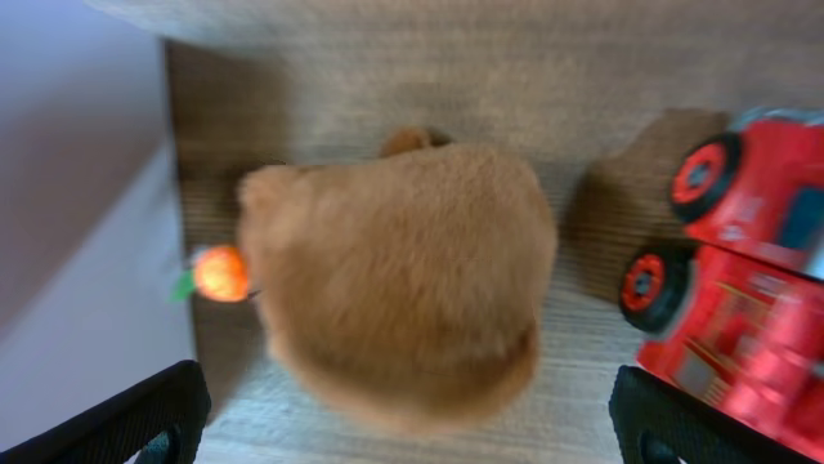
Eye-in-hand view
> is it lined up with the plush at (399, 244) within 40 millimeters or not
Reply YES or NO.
YES
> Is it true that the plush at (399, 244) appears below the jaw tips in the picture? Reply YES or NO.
NO
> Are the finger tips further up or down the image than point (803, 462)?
Up
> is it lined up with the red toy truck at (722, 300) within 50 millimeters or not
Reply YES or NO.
NO
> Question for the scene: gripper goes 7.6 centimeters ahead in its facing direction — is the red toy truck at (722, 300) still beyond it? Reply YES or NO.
NO
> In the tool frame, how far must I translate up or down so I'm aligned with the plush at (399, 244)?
Up 26 millimeters
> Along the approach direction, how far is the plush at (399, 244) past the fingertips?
Approx. 19 millimeters
